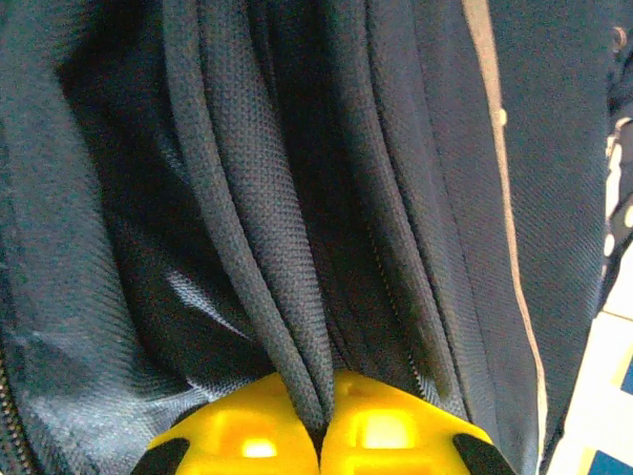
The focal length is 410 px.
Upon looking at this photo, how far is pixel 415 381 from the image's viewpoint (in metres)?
0.132

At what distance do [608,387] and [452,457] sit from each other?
0.864 m

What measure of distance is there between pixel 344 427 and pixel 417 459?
0.013m

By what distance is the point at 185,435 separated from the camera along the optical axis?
6.4cm

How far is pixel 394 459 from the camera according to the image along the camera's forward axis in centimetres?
5.8

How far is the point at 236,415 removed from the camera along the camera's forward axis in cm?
7.1

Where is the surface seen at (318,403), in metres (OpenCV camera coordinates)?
(0.000, 0.030, 0.074)

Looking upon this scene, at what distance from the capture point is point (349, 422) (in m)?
0.068

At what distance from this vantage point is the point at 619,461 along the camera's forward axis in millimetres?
660

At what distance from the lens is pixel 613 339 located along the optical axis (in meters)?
0.760

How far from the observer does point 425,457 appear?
0.192ft

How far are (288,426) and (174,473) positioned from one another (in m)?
0.019

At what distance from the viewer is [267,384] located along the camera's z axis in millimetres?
83

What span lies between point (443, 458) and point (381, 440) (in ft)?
0.049

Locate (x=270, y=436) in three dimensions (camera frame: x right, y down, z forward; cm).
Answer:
(-0.7, 3.1, 6.5)

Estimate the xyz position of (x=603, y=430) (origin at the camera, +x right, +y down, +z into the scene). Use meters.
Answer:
(0.485, 0.326, 0.693)
